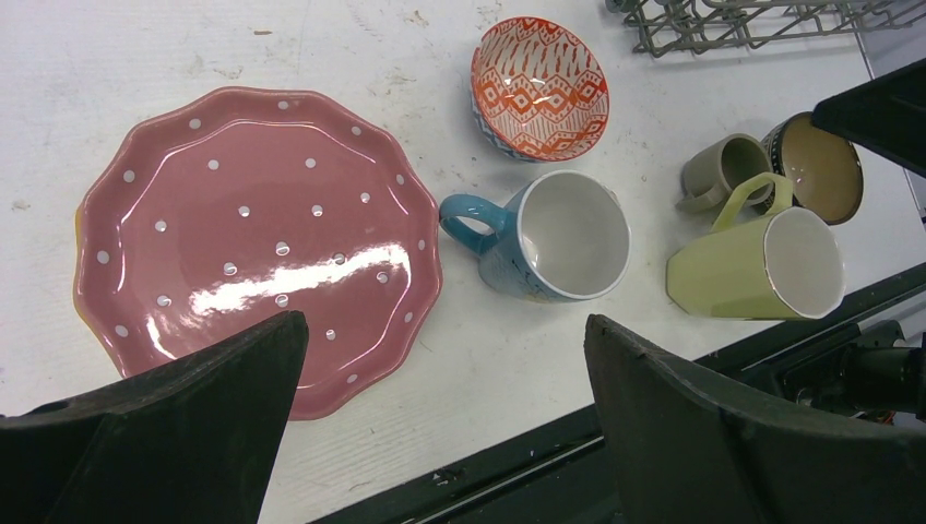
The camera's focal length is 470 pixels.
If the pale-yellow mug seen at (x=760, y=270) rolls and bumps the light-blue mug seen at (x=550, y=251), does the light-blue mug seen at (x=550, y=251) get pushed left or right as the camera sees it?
Left
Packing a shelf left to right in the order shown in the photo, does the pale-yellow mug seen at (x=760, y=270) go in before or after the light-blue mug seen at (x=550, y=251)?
After
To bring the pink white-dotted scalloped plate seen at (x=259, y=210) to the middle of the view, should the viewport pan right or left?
Left
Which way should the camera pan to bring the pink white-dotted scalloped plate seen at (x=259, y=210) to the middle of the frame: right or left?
Left
